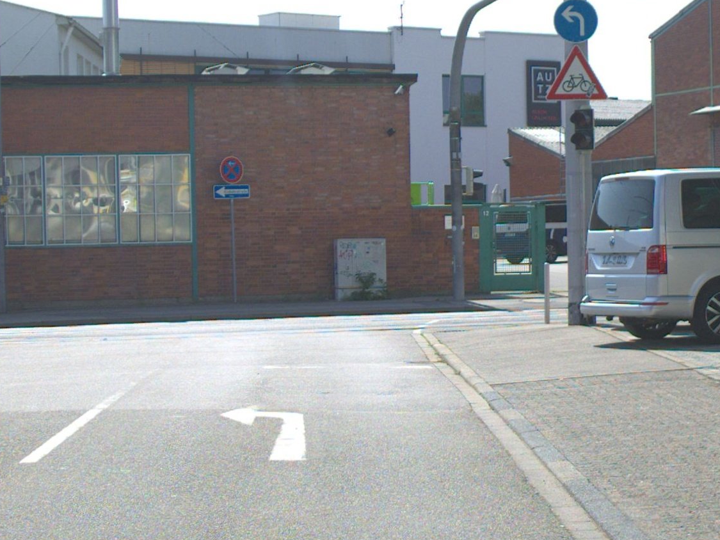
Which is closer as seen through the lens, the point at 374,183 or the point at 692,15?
the point at 374,183

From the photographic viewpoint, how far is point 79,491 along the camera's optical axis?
12534 millimetres

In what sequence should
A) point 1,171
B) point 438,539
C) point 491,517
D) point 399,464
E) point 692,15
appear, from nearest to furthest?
point 438,539 → point 491,517 → point 399,464 → point 1,171 → point 692,15

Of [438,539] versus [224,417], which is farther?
[224,417]

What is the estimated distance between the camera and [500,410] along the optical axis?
59.8 ft

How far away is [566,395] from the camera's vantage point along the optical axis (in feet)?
62.7

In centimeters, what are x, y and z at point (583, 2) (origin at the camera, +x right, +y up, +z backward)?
(297, 354, -2913)

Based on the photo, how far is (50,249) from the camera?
4820 cm

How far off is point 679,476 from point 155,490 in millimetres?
3089

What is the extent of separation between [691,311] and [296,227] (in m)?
26.1

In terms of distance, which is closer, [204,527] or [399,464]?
[204,527]

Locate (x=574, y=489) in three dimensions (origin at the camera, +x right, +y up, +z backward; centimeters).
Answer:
(126, -127, -1284)

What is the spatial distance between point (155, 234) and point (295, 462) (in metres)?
34.8

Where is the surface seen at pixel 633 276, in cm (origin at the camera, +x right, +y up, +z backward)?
(306, -7, -2453)

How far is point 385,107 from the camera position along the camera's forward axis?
4980 cm

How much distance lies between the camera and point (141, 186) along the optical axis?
48582mm

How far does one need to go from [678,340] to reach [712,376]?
4.82 m

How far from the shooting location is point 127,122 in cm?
4855

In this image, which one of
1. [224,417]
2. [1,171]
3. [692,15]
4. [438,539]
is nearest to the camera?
[438,539]

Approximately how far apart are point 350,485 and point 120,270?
36.0 metres

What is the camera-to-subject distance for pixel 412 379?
2202 cm

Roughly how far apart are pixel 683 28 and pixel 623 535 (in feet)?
202

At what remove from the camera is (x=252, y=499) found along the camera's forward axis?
12.2 metres
